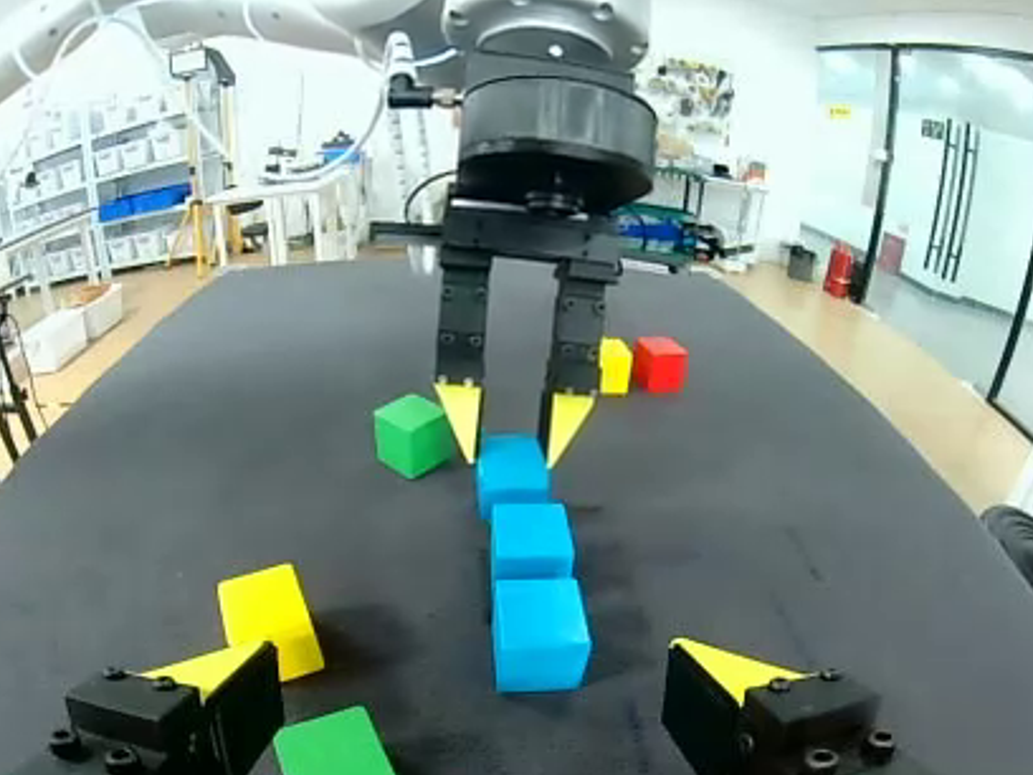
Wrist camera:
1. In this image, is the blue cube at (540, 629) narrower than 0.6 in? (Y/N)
N
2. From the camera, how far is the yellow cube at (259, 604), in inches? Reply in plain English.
About 6.6 in.
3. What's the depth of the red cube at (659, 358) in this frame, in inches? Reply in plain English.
Estimated at 14.2 in.
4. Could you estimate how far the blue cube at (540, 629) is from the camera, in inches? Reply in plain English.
Roughly 6.6 in from the viewpoint.
